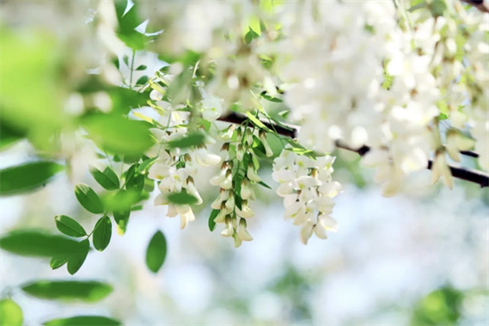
Query: I need to know: is the white flower located at column 441, row 171 nearer the camera than the hanging blossom spike located at column 307, row 191 is?
Result: Yes.
Query: Is the white flower cluster located at column 176, row 159 or is point column 371, row 77 the farther one from the camera?
Result: white flower cluster located at column 176, row 159
Query: Judging from the image, how far is the white flower located at column 441, row 171 from point column 307, row 163, in m?
Result: 0.201
Query: Which of point column 307, row 163 and point column 484, row 50 is at the front, depth-wise?
Result: point column 484, row 50
